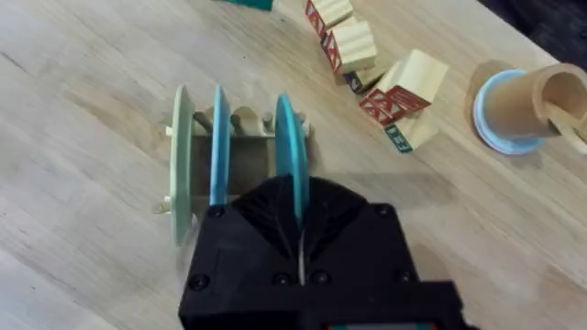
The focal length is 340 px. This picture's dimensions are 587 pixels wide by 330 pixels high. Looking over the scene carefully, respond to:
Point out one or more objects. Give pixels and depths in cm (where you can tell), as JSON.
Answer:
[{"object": "dish rack", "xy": [240, 150], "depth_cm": 31.1}, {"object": "teal plate", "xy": [289, 150]}, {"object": "light-blue plate", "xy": [218, 142], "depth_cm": 20.0}]

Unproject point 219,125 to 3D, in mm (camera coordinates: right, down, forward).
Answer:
(-48, -21, 205)

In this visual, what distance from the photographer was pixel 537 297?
32.8 centimetres

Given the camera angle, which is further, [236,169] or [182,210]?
[236,169]

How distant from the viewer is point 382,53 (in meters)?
0.329

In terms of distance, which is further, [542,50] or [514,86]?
[542,50]

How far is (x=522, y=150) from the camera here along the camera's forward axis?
32.1 centimetres

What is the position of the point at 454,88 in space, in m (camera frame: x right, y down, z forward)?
(0.156, -0.071, 0.334)

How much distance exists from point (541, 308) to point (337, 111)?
277 millimetres

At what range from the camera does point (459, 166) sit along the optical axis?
1.079ft

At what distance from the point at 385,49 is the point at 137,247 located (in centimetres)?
29.8

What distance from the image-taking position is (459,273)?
1.057ft

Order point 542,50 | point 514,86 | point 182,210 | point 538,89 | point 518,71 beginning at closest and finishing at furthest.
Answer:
1. point 182,210
2. point 538,89
3. point 514,86
4. point 518,71
5. point 542,50

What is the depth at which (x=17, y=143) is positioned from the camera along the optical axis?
295 millimetres

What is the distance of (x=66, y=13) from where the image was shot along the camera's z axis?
306 mm

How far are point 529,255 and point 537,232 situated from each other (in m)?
0.024

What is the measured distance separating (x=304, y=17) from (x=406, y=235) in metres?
0.232

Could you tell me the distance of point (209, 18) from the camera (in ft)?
1.039
